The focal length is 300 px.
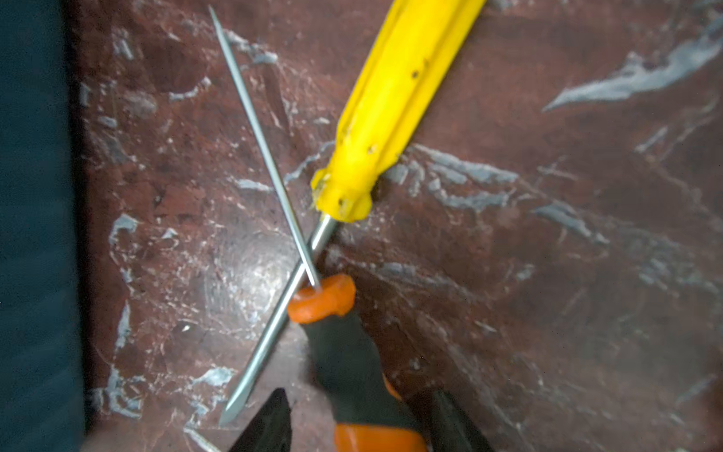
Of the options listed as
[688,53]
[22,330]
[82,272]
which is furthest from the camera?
[82,272]

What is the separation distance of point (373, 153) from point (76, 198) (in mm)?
118

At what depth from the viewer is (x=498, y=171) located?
0.262ft

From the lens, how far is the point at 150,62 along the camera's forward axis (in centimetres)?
9.6

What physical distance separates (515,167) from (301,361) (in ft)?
0.290

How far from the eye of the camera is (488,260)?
0.277 ft

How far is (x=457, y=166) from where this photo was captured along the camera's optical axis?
82 mm

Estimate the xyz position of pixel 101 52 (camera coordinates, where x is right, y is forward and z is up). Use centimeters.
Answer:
(-8.5, 9.9, 5.3)

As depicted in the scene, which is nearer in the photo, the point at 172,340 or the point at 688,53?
the point at 688,53

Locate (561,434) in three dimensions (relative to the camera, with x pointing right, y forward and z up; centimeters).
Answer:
(6.1, 8.9, -5.9)

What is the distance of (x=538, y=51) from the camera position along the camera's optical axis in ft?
0.241

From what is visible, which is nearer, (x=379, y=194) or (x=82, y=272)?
(x=379, y=194)

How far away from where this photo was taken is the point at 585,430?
0.285ft

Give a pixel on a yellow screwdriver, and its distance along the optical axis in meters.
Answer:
(400, 81), 0.067 meters

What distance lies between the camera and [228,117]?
93mm

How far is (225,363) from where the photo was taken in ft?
0.366

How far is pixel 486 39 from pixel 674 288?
0.075 meters

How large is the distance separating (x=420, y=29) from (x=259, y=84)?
50 millimetres
